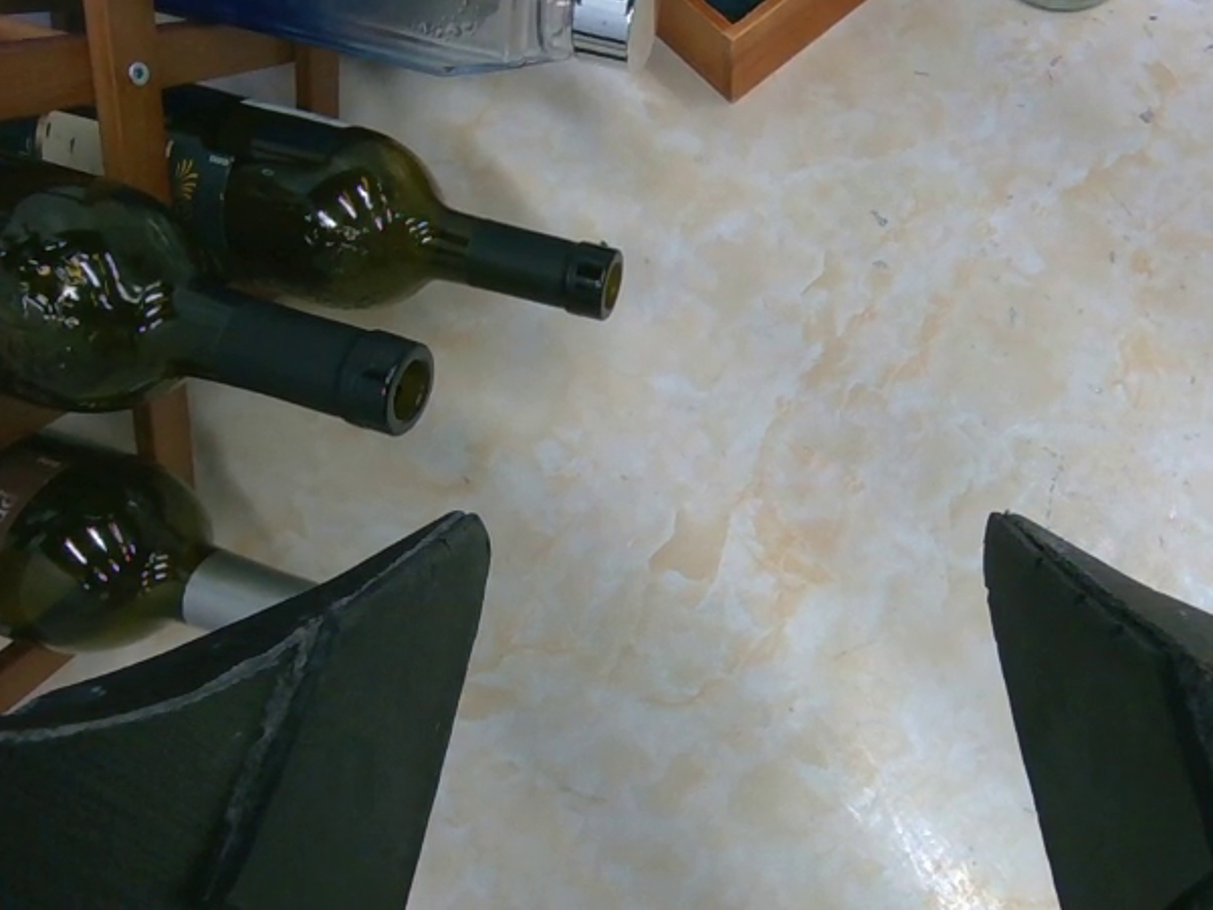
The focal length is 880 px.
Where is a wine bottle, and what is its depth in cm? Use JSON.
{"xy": [53, 299], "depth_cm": 24.9}
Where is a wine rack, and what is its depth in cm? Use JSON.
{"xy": [23, 67], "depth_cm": 26.1}
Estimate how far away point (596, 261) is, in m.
0.340
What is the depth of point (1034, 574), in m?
0.126
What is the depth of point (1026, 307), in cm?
42.5
